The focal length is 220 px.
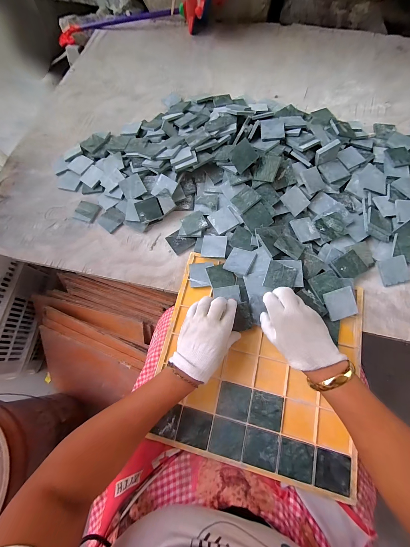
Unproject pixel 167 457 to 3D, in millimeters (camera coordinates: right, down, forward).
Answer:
(-57, 278, 339)

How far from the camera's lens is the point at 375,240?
42.9 cm

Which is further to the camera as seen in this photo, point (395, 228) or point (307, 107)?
point (307, 107)

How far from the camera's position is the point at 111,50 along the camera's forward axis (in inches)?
27.05

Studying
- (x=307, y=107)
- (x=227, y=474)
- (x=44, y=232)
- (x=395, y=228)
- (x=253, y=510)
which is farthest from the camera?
(x=307, y=107)

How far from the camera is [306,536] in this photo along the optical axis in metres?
0.286

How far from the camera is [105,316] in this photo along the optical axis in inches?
24.46

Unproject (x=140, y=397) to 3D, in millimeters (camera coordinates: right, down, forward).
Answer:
(-87, 168, 304)

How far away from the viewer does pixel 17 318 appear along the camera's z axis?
0.681 m

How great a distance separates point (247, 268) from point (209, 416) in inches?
9.91

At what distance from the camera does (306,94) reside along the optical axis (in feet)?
1.966

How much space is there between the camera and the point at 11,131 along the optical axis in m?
1.166

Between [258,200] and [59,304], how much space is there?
59.0cm

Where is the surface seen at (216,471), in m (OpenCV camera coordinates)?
(0.017, 0.286, 0.324)

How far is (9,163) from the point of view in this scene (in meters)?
0.548

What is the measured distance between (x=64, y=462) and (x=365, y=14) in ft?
4.052

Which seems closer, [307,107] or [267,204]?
[267,204]

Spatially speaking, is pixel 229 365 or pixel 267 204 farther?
pixel 267 204

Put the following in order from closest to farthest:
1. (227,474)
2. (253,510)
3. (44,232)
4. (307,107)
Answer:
(253,510)
(227,474)
(44,232)
(307,107)

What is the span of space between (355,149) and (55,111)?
2.450 feet

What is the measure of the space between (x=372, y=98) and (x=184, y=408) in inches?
32.88

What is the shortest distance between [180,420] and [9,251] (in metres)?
0.482

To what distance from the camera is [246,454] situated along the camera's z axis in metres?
0.335
